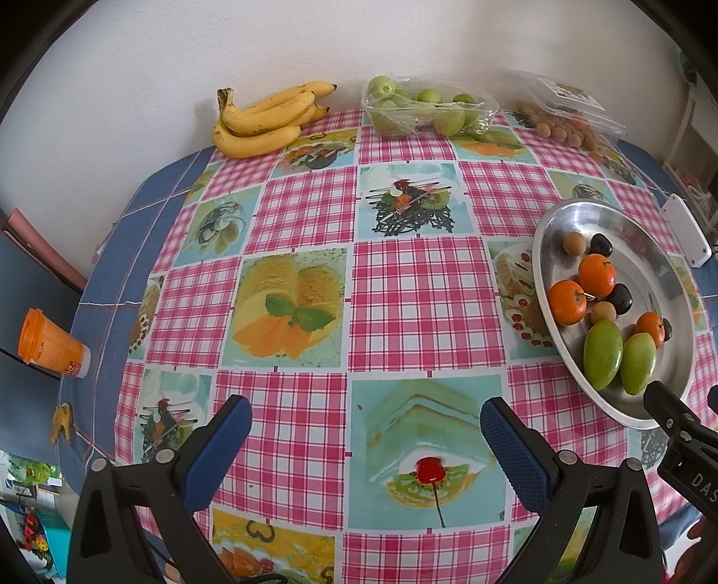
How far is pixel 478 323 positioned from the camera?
0.210 metres

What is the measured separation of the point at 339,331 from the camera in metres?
0.226

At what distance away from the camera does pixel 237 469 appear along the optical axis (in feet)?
0.614

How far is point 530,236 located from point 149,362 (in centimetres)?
43.9

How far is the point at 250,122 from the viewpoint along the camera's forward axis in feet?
1.082

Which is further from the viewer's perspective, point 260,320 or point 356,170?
point 356,170

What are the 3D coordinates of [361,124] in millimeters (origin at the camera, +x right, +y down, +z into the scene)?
(-4, -309, 366)

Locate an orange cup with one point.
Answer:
(50, 344)

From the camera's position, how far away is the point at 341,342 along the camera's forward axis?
0.728 feet

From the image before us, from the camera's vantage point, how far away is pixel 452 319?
0.707 feet

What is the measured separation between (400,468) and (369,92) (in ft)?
1.525

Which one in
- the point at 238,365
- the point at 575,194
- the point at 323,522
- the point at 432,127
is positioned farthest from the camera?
the point at 432,127

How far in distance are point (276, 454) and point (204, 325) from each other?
15.1 centimetres

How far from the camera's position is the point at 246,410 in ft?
0.313

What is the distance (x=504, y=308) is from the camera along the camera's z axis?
0.211 m

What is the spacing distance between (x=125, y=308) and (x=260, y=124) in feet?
1.127

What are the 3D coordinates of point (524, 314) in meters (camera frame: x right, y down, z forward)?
(0.136, -0.002, 0.206)

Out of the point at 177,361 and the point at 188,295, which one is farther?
the point at 188,295
